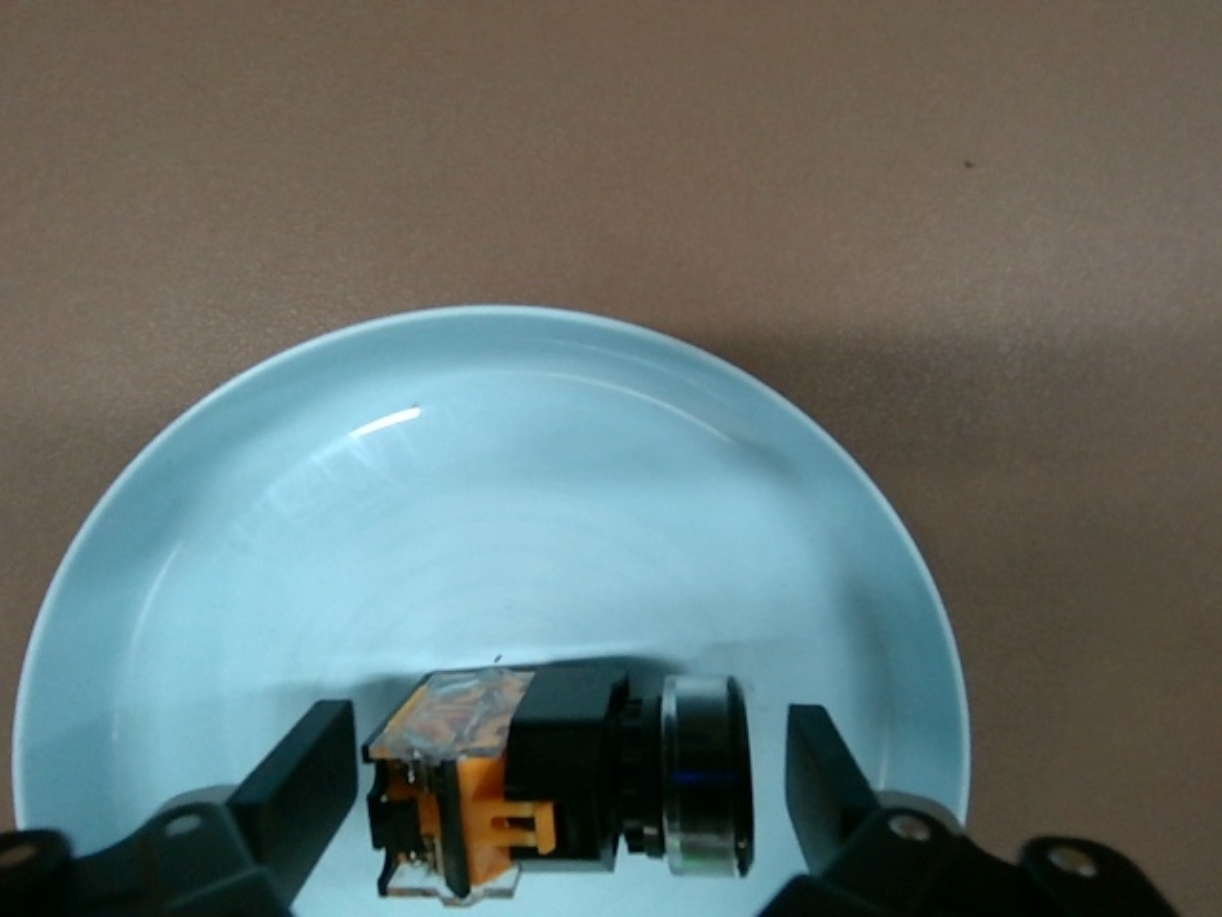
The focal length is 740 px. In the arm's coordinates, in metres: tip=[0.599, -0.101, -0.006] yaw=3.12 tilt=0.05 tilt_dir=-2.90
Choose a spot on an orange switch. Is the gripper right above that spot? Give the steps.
Orange switch: pixel (554, 786)
Going straight down, the gripper lands at: (570, 746)
Gap right in the image ≈ -0.002 m
Gap up in the image ≈ 0.011 m, after correcting for the viewing angle (in raw pixels, the point is below the landing spot)
Image right, in the arm's axes = (cos(yaw), sin(yaw)) = (cos(3.12), sin(3.12)) = (-1.000, 0.022)
Image up, in the arm's axes = (-sin(yaw), cos(yaw)) = (-0.022, -1.000)
Move = gap right × image right + gap up × image up = -0.002 × (-1.000, 0.022) + 0.011 × (-0.022, -1.000) = (0.002, -0.011) m
New position = tip + move = (0.599, -0.101) + (0.002, -0.011) = (0.601, -0.112) m
Length of the move = √(0.002² + (-0.011)²) = 0.011 m
Lined up (within 0.02 m)? 0.011 < 0.02, so yes
